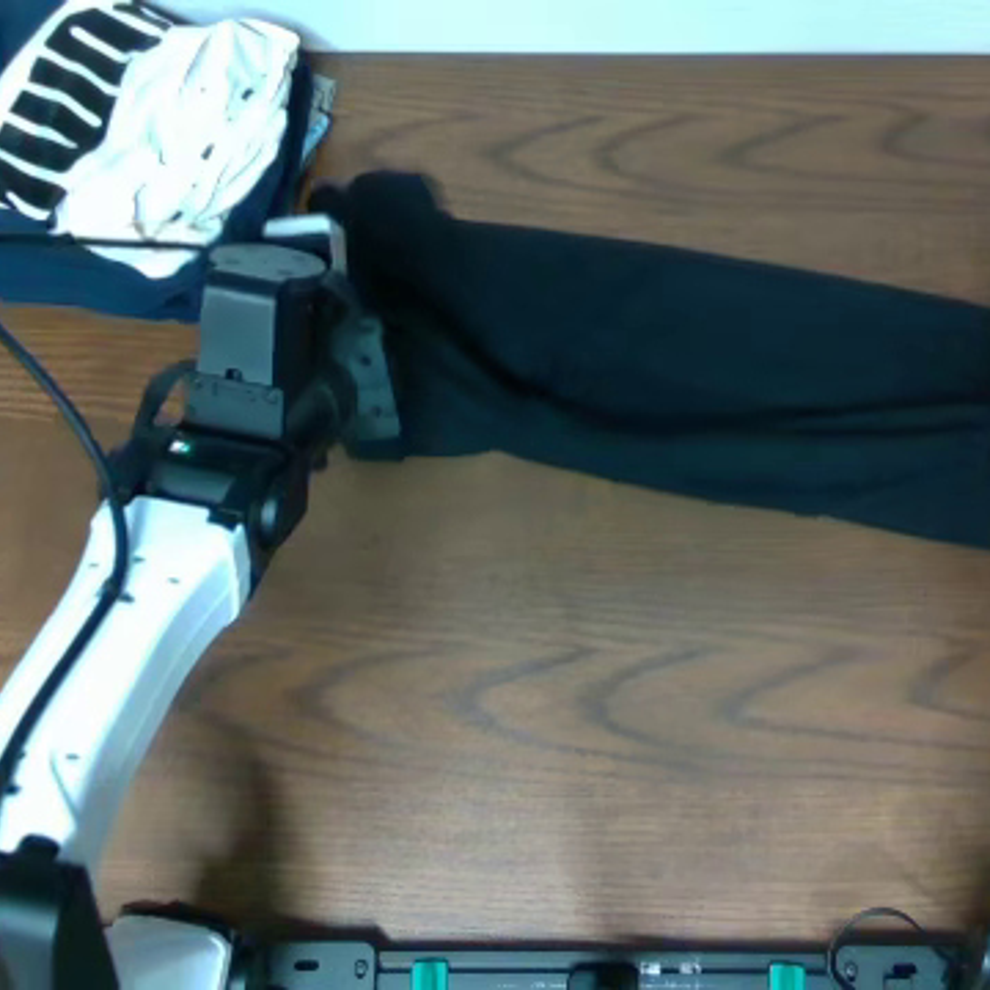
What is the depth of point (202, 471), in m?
0.57
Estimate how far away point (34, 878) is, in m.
0.41
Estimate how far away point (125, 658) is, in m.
0.49
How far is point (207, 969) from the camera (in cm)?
65.2
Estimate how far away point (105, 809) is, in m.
0.47
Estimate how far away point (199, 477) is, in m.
0.56
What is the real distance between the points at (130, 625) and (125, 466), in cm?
9.7
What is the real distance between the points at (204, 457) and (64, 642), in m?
0.12
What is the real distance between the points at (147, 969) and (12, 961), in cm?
18.8
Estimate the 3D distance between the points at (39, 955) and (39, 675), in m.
0.11
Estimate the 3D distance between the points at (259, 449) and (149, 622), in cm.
11.4
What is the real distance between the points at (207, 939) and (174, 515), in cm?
26.8
